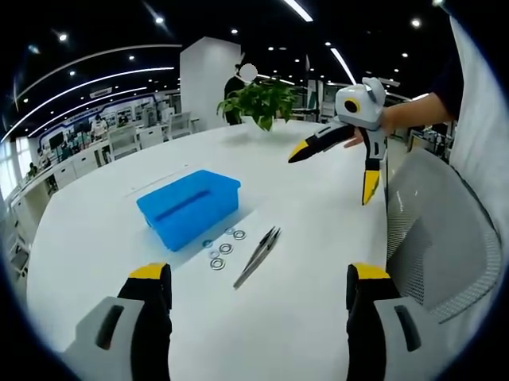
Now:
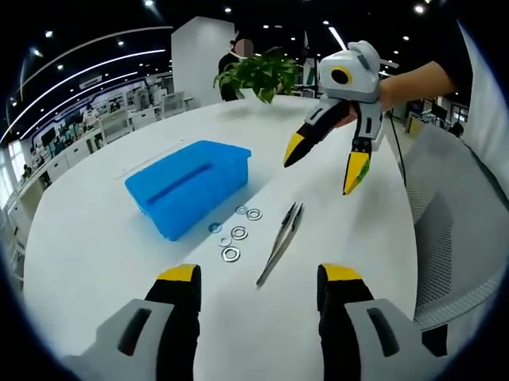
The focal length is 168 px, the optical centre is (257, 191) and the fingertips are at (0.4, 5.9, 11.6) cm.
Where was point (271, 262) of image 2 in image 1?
[247, 272]
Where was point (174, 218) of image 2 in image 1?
[177, 234]
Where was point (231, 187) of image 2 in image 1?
[223, 212]
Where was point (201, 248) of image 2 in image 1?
[195, 259]
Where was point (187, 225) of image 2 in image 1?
[186, 239]
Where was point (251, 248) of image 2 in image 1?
[234, 261]
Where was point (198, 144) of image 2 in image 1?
[199, 173]
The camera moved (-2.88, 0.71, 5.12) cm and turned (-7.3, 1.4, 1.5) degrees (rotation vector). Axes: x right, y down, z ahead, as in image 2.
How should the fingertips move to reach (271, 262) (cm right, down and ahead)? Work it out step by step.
Same point in image 1: (247, 272)
Lens distortion: too large to triangulate
Estimated depth ≈ 15.7 cm
Right of the camera ≈ 1.4 cm
Down from the camera ≈ 7.2 cm
Offset = (right, down, depth) - fingertips = (1.4, 7.2, 15.7) - (0.4, 5.9, 11.6) = (1.0, 1.3, 4.1) cm
Is that point where the fingertips would close? no
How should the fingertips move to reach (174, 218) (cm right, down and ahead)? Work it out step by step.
Same point in image 1: (177, 234)
Lens distortion: small
With the camera's turn undone = (177, 234) rotated by (7.3, -1.4, -1.5) degrees = (175, 214)
Disparity in y = 214 - 218 = -4 px, too small to triangulate
Estimated depth ≈ 16.6 cm
Right of the camera ≈ -9.1 cm
Down from the camera ≈ 3.0 cm
Offset = (right, down, depth) - fingertips = (-9.1, 3.0, 16.6) - (0.4, 5.9, 11.6) = (-9.5, -2.9, 5.0) cm
Is that point where the fingertips would close? no
